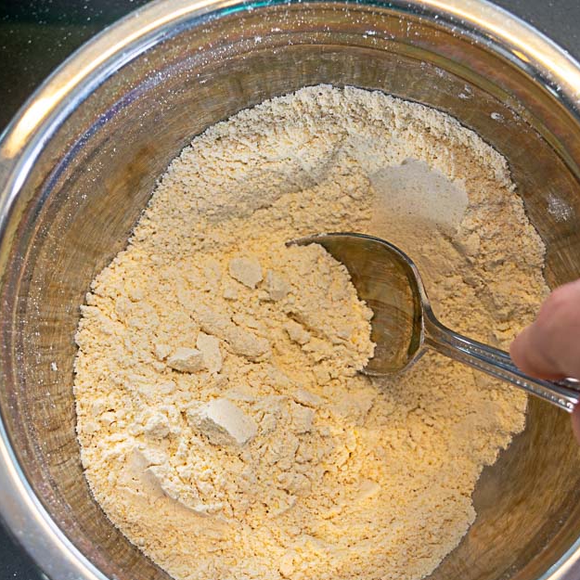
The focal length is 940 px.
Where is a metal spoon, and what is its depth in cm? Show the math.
Location: (418, 318)
Edge pixels: (303, 238), (571, 410)
Size in pixels = √((571 - 303)² + (410 - 238)²) = 318 px
Physical size ≈ 12.8 cm
Depth = focal length × physical size / size in pixels = 940 × 12.8 / 318 = 37.8 cm
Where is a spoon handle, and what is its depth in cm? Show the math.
Location: (498, 364)
Edge pixels: (424, 328), (576, 403)
Size in pixels = √((576 - 424)² + (403 - 328)²) = 169 px
Physical size ≈ 6.0 cm
Depth = focal length × physical size / size in pixels = 940 × 6.0 / 169 = 33.4 cm
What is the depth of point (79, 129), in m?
0.328
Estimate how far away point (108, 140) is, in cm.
34.3
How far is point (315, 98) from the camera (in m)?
0.369
